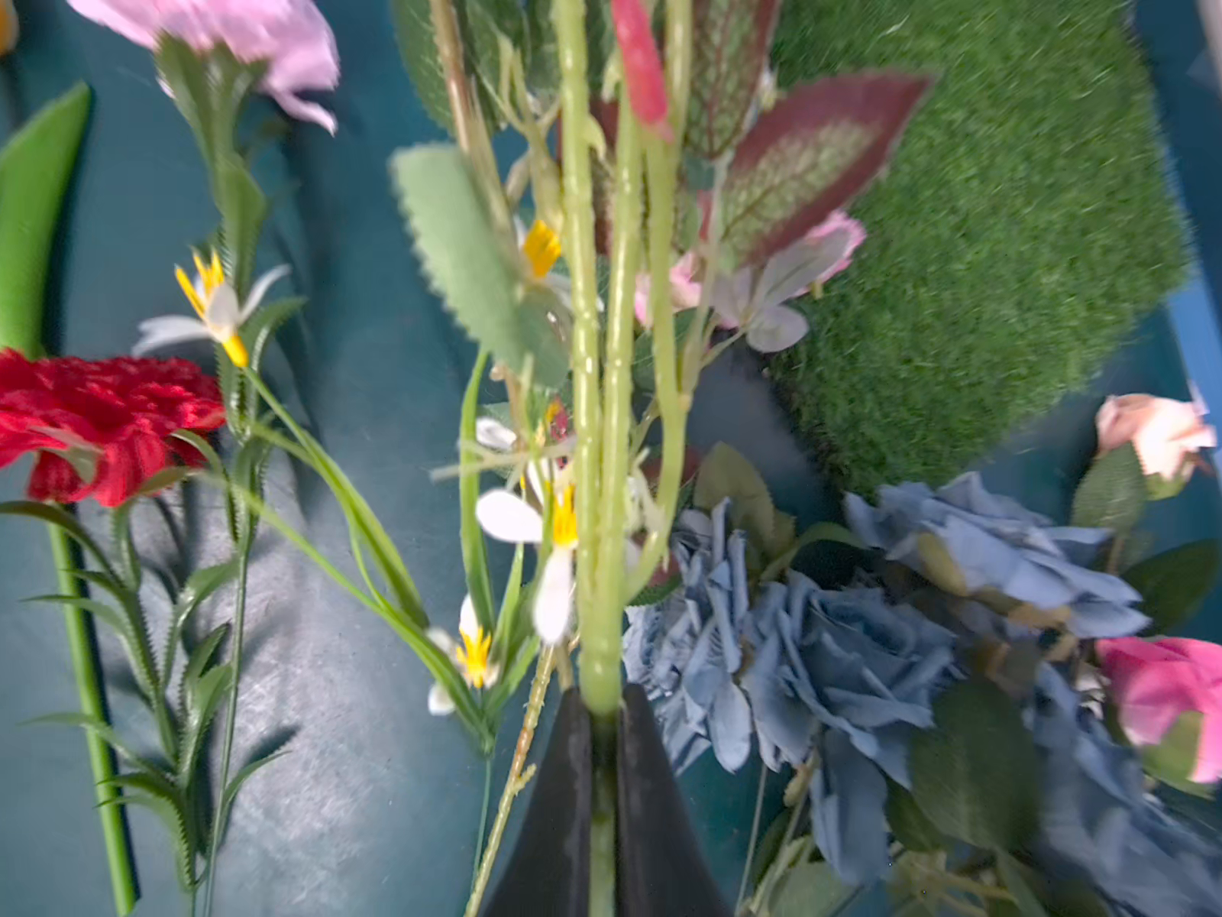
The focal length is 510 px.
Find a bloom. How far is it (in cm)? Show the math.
Location: (96, 415)
Edge pixels: (57, 501), (65, 357)
Apparent size = √((65 - 57)² + (501 - 357)²) = 144 px
Real size ≈ 4.6 cm
Depth = focal length × real size / apparent size = 510 × 4.6 / 144 = 16.3 cm
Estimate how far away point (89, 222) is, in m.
0.193
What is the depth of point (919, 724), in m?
0.186
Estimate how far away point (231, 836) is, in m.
0.201
